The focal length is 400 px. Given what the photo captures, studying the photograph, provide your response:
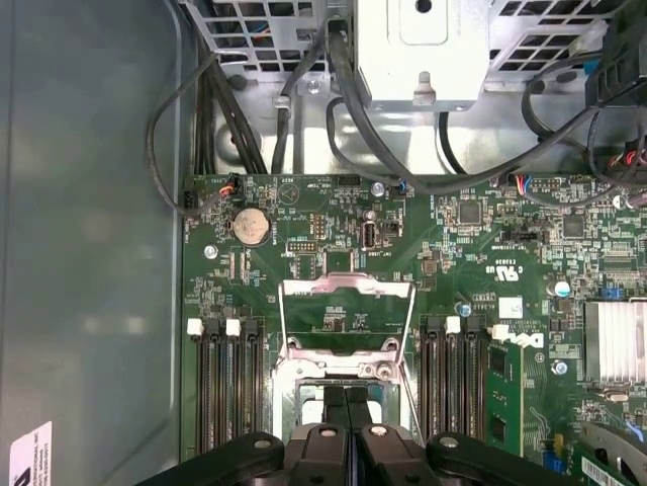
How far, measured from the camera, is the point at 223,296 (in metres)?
0.23

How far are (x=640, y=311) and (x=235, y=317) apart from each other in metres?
0.22

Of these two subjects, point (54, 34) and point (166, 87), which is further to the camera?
point (166, 87)

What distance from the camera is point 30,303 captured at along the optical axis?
11.6 cm

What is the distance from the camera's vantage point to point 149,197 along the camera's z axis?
0.19 metres

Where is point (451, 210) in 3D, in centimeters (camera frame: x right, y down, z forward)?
(7.3, -2.1, 22.6)

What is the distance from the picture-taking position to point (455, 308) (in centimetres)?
22.3

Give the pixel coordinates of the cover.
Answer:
(344, 288)

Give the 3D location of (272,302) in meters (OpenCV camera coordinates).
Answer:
(-0.027, 0.031, 0.226)

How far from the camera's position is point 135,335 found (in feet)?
0.59

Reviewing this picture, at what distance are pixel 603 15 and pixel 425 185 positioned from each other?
0.355ft

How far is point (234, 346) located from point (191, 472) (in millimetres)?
132

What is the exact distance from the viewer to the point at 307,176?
0.23m

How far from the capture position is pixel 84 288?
0.14 metres

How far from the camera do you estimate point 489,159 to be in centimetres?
23.9

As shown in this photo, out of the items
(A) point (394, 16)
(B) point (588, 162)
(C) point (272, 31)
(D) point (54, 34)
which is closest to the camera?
(D) point (54, 34)

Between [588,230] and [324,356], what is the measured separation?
164 millimetres

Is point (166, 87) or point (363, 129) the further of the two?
point (166, 87)
